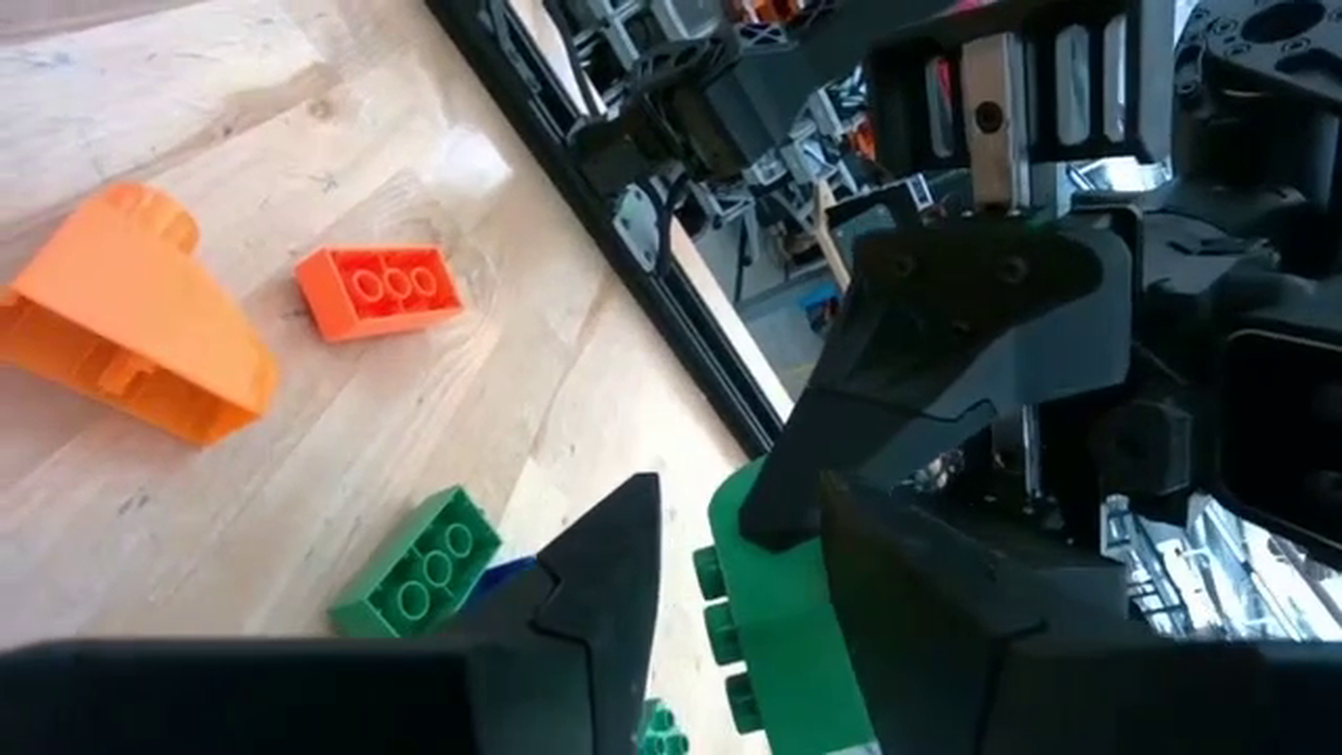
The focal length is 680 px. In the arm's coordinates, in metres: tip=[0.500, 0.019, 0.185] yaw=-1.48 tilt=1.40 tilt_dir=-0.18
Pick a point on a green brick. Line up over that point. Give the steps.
Green brick: pixel (403, 596)
Spot straight below the gripper: (125, 749)
Gap right in the picture ≈ 0.048 m
Gap up in the picture ≈ 0.064 m
Picture right, in the arm's axes = (cos(yaw), sin(yaw)) = (cos(-1.48), sin(-1.48)) = (0.091, -0.996)
Picture up, in the arm's axes = (-sin(yaw), cos(yaw)) = (0.996, 0.091)
Move = gap right × picture right + gap up × picture up = 0.048 × (0.091, -0.996) + 0.064 × (0.996, 0.091) = (0.068, -0.042) m
Target = tip + move = (0.500, 0.019) + (0.068, -0.042) = (0.568, -0.023) m
Length of the move = √(0.068² + (-0.042)²) = 0.080 m
Lined up before the move (within 0.02 m)? 0.080 ≥ 0.02, so no
